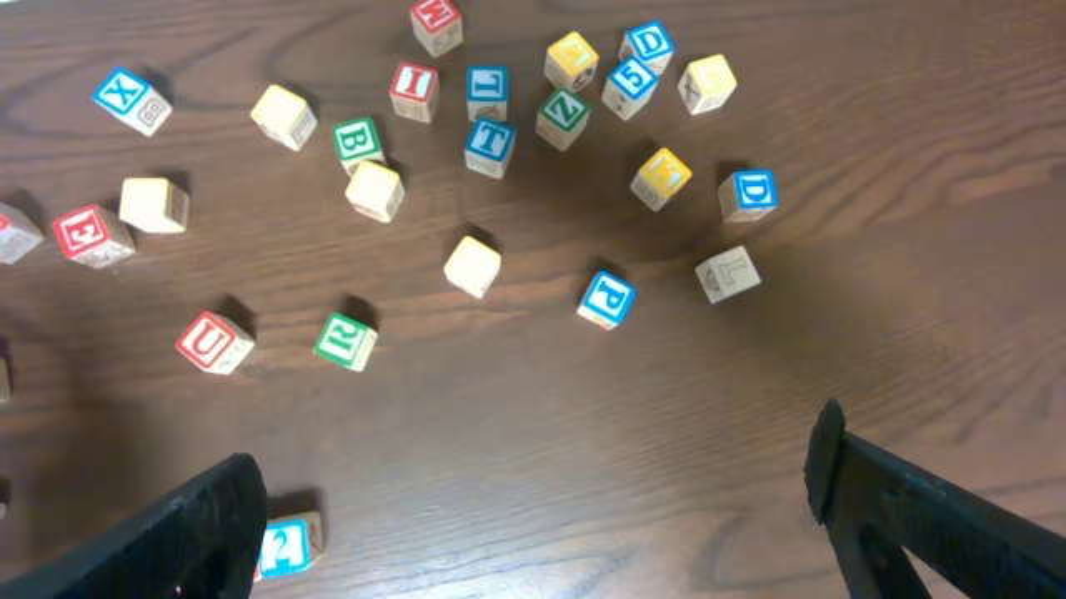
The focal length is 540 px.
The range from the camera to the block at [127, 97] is 38.9 cm.
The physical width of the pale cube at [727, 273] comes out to 3.8 cm.
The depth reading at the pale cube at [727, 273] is 39.1 cm.
